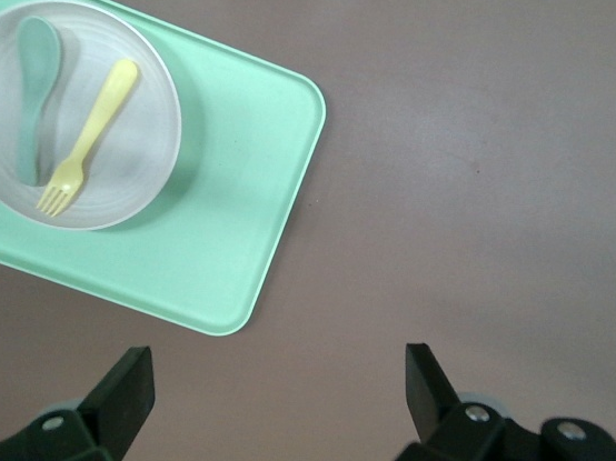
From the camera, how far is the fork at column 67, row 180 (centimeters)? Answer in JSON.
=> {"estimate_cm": 39}
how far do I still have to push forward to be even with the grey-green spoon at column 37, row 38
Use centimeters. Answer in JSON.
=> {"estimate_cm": 22}
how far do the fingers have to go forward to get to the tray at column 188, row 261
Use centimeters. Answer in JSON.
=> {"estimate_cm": 25}
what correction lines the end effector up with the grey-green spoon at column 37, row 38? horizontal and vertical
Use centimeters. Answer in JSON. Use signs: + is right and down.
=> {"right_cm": -22, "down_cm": -17}
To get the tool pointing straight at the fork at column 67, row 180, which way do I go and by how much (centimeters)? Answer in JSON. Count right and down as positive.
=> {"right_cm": -21, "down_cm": -5}
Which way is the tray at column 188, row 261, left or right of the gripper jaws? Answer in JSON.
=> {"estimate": "left"}
